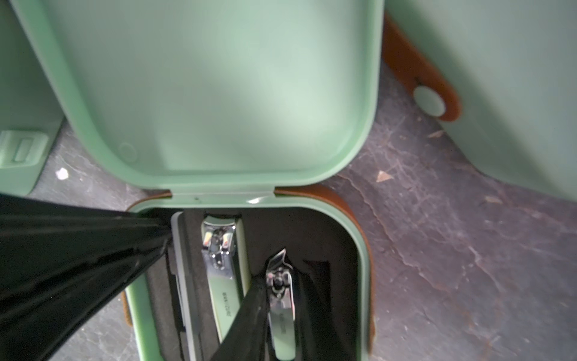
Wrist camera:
(1) Compute the up-down displacement of the open case @ (218, 94) from the gripper's pointing axis in the gripper's own frame. Reply in plain English.
Solution: The vertical component of the open case @ (218, 94)'s offset from the gripper axis, in the wrist image, is 0.080 m up.
(2) Report the horizontal and vertical correction that brings the gripper in line with the big clipper @ (223, 275). Reply in plain English.
Solution: Centering the claw on the big clipper @ (223, 275) means moving it 0.027 m to the left and 0.012 m up.
(3) Which way is the open case @ (218, 94) from the gripper, left or right? Reply in plain English.
Solution: Aligning the TCP with the open case @ (218, 94) requires a shift to the left.
(4) From the fingertips, how far forward (along the gripper axis) is the open case @ (218, 94)? Reply in plain English.
Solution: To be level with the open case @ (218, 94), the gripper must still advance 0.011 m.
(5) Measure how far the smaller silver clipper @ (281, 300) is from the gripper's fingertips. Reply in plain English.
Solution: The smaller silver clipper @ (281, 300) lies roughly 0.007 m from the fingertips.
